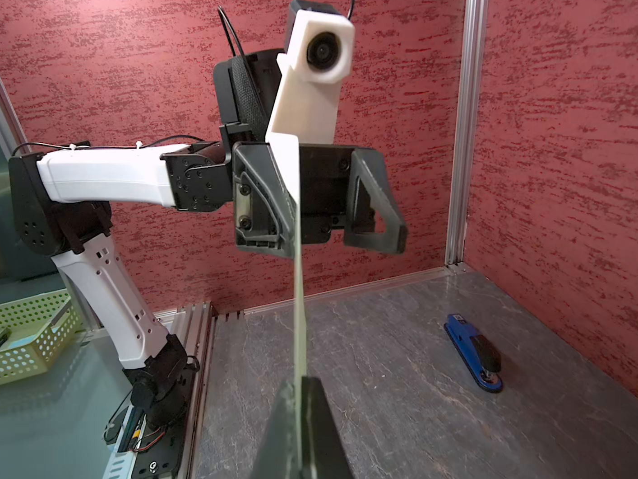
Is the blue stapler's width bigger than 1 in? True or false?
True.
